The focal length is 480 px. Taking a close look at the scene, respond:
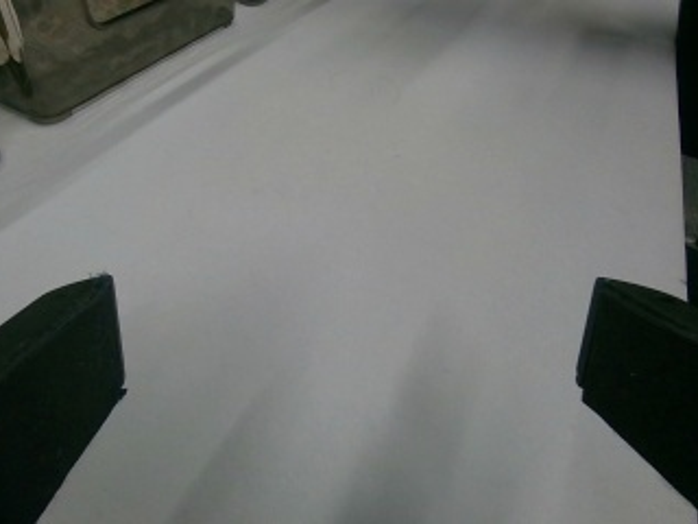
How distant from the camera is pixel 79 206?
17.4cm

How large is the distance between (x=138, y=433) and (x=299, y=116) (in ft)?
0.555

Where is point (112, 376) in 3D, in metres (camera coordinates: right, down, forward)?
(-0.041, 0.020, 0.079)

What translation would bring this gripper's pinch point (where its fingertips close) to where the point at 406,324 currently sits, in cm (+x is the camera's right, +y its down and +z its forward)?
(2.0, 1.4, 5.1)

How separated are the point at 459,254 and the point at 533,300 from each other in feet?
0.105

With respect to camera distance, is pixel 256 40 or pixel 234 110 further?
pixel 256 40

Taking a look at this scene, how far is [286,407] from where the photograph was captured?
13.7 centimetres

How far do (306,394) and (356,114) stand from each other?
0.160 m

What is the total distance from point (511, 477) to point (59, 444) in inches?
4.61

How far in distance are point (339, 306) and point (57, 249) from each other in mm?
101

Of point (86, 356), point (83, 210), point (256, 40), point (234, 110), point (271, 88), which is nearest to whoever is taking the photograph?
point (86, 356)

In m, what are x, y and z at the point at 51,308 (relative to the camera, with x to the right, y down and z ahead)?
(-0.047, 0.007, 0.070)

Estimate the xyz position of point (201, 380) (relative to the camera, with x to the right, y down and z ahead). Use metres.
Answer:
(-0.044, 0.035, 0.137)

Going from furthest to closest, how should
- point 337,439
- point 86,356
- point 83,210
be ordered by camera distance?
point 83,210 > point 337,439 > point 86,356

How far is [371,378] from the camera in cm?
14.9

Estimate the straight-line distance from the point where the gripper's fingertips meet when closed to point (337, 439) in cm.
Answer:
4.7

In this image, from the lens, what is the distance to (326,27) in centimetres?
31.5

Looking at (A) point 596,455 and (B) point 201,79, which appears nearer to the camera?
(A) point 596,455

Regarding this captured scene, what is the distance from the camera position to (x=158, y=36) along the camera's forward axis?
237mm

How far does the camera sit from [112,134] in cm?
20.5

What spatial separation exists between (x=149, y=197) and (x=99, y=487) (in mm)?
110

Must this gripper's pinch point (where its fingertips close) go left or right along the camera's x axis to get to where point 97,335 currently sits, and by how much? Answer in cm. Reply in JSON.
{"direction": "left", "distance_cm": 4.1}

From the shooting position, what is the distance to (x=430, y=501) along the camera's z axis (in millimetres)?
128

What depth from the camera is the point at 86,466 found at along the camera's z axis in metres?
0.116

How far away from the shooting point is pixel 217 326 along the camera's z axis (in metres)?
0.151

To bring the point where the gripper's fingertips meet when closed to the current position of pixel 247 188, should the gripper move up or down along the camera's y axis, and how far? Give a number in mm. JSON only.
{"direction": "up", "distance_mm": 38}

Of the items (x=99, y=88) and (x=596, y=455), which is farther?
(x=99, y=88)
